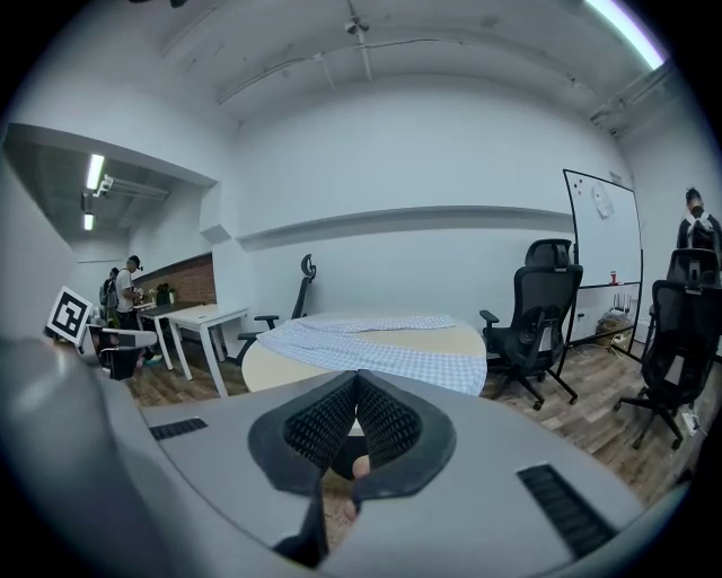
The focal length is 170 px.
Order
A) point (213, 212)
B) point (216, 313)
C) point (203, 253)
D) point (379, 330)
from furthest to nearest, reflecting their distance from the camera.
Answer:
point (203, 253)
point (213, 212)
point (216, 313)
point (379, 330)

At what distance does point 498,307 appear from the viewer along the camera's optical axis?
130.8 centimetres

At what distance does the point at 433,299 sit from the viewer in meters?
1.421

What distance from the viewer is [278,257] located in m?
1.668

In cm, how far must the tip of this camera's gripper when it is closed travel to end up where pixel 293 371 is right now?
45.4

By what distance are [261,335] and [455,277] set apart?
1.489m

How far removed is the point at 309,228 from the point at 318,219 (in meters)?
0.205

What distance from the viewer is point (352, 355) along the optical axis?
0.549m

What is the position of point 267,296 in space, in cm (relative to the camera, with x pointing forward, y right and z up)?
(173.2, -97.8, -11.6)

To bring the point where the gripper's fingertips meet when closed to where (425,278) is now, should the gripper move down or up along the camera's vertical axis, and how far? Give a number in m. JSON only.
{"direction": "up", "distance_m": 0.117}

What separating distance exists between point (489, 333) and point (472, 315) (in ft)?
1.026

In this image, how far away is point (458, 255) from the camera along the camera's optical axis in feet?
4.412

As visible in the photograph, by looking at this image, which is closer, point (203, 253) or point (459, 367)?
point (459, 367)

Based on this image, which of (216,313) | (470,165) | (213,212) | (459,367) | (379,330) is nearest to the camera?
(459,367)

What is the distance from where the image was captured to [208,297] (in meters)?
2.002

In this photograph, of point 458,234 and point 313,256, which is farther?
point 313,256

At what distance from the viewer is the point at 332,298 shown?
1.593 meters

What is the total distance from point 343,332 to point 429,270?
1.001 m

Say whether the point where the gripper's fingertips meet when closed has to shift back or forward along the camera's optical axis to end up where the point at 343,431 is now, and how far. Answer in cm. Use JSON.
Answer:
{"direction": "back", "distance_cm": 1.9}

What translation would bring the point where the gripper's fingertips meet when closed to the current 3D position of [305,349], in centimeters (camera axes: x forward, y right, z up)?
(50.2, -19.2, -18.8)

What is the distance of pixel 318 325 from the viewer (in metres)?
0.871

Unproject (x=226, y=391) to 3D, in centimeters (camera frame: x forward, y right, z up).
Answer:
(112.4, -114.4, -91.7)

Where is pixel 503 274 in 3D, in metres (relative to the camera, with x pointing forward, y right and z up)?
(1.272, 1.323, 0.098)

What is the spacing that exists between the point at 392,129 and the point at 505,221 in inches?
52.23

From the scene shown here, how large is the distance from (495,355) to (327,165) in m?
2.389

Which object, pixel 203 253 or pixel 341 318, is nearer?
pixel 341 318

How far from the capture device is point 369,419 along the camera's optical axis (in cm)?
8.9
